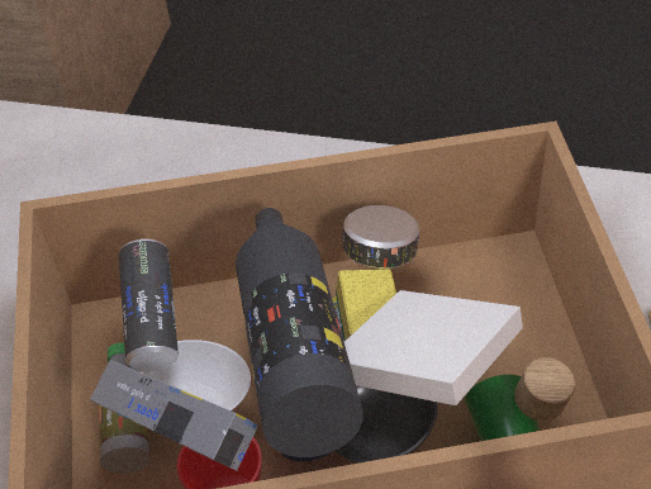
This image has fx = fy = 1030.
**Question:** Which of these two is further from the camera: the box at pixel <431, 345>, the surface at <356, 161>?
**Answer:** the surface at <356, 161>

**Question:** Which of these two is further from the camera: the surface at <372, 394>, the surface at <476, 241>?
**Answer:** the surface at <476, 241>

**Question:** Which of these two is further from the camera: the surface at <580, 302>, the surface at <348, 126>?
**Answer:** the surface at <348, 126>

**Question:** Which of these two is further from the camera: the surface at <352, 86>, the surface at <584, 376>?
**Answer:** the surface at <352, 86>

